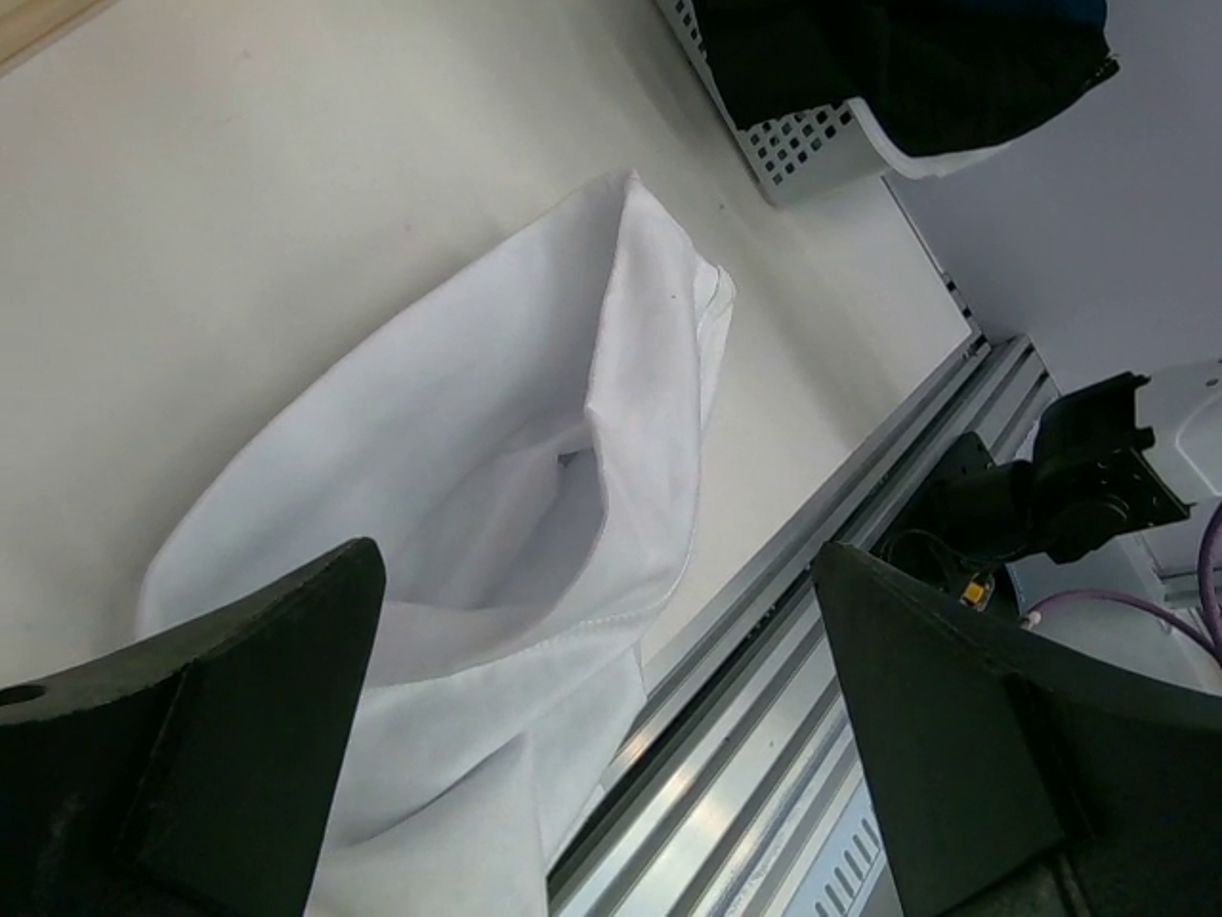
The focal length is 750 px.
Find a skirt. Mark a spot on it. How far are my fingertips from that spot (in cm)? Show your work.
Where the fingertips would meet: at (604, 562), depth: about 14.9 cm
Skirt: at (497, 459), depth: about 31.0 cm
Forward = object depth - fingertip depth = 31.0 - 14.9 = 16.1 cm
Right of the fingertips: about -4.6 cm
Down from the fingertips: about -2.2 cm
Total distance = sqrt(forward^2 + right^2 + down^2) = sqrt(16.1^2 + (-4.6)^2 + (-2.2)^2) = 16.9 cm
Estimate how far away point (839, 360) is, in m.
0.525
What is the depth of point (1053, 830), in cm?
7.3
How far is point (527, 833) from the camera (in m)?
0.236
